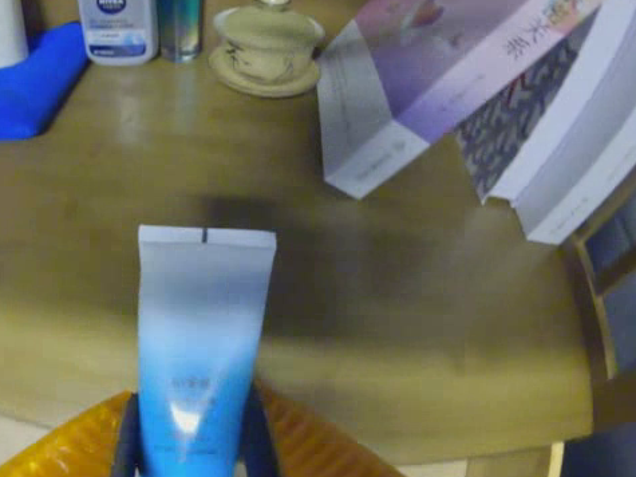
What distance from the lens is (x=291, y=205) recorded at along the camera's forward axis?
0.252m

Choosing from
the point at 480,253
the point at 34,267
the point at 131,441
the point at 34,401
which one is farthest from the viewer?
the point at 480,253

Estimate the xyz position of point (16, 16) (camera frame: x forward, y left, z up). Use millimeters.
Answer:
(240, 230, 212)

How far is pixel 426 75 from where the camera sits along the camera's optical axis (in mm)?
199

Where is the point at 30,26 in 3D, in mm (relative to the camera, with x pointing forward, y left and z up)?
(286, 251, 232)

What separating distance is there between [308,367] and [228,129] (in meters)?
0.187

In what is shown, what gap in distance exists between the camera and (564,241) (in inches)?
11.15

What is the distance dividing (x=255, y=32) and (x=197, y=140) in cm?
9.5

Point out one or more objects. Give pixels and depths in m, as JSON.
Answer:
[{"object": "held tube", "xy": [193, 379], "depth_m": 0.117}]

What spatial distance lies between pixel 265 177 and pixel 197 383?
0.172 m

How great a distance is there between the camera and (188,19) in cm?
29.1

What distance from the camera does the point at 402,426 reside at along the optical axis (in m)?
0.188

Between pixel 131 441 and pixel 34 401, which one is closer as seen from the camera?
pixel 131 441

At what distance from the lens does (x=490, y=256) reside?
10.42 inches

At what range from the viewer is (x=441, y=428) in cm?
19.2

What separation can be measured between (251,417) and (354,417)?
0.079m

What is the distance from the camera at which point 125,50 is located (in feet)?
0.948

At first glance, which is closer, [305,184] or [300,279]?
[300,279]
